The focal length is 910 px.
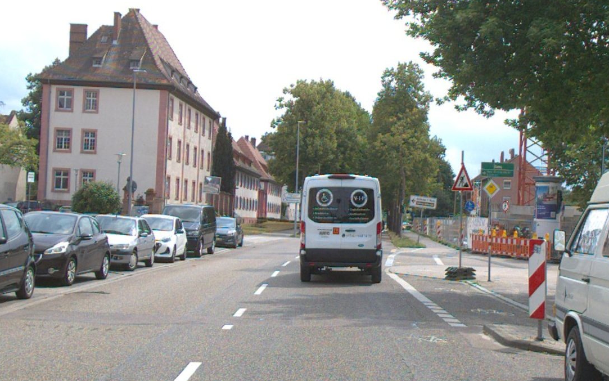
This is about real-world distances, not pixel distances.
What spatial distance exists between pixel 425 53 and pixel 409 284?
5.56 m

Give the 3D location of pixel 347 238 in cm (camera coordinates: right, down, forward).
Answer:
(100, 106, 2095)

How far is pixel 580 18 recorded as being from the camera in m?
22.0

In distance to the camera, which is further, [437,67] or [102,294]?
[437,67]

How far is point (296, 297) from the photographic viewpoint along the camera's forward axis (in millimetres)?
17938

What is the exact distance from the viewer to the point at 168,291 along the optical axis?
1881cm

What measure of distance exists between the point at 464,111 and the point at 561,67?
2.51 metres

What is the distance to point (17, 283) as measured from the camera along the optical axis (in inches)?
619

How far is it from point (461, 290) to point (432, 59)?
17.5 feet

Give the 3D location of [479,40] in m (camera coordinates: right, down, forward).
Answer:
(3.80, -3.09, 19.56)

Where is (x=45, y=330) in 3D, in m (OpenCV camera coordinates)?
(-3.39, 1.75, 12.07)

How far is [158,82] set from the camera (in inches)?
3099

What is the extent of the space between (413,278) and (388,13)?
784 cm

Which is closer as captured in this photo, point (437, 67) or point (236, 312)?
point (236, 312)

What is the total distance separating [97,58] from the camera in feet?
265

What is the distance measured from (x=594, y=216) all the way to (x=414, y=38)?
38.9ft

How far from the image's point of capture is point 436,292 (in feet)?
65.9

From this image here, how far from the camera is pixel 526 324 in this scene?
13.8 metres

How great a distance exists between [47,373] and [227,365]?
1756 mm

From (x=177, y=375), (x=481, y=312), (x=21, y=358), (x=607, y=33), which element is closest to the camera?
(x=177, y=375)

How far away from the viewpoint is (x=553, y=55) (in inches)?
786

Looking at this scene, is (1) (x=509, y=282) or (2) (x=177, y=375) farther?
(1) (x=509, y=282)

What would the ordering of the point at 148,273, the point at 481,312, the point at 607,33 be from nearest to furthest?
the point at 481,312
the point at 607,33
the point at 148,273
